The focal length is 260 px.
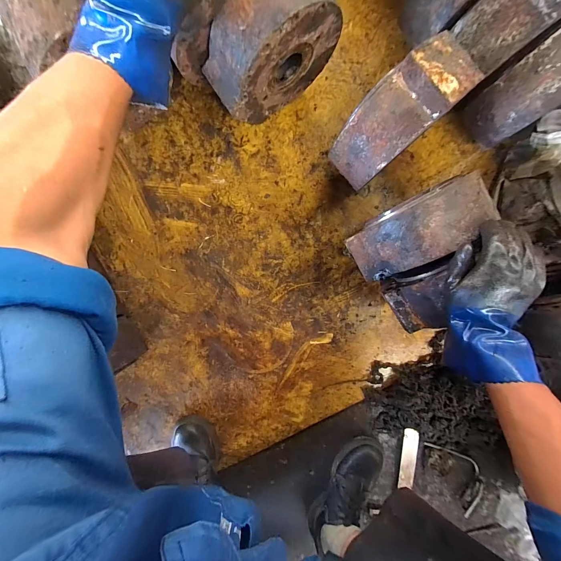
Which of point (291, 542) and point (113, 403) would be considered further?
point (291, 542)

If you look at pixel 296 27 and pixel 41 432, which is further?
pixel 296 27

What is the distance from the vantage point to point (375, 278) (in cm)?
48.1

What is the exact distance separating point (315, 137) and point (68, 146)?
49.5 centimetres

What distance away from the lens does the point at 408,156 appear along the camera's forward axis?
58.6cm

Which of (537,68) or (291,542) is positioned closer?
(537,68)

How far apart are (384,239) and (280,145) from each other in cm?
33.5

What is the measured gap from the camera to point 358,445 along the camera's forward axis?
2.019ft

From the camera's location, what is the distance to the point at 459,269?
0.38m

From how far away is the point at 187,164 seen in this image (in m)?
0.61

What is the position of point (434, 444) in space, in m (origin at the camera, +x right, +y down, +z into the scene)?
(0.352, 0.375, 0.604)

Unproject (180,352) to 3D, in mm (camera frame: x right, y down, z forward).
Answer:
(-240, 174, 634)

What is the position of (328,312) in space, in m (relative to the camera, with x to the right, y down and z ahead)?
(0.114, 0.076, 0.621)

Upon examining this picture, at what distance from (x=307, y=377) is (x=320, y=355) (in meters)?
0.06

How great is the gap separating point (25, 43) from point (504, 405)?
0.81 meters

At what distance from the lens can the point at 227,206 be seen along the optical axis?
0.61 meters

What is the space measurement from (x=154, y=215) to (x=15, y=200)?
446 millimetres

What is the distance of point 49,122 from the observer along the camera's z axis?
0.22 m

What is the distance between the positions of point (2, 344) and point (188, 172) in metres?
0.54

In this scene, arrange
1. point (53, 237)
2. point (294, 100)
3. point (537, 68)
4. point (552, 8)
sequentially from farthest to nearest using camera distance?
1. point (294, 100)
2. point (537, 68)
3. point (552, 8)
4. point (53, 237)

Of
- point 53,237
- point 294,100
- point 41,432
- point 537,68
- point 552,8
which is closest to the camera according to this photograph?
point 41,432

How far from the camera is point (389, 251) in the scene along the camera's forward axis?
0.44 metres

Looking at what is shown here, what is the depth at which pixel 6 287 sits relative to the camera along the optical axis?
158mm
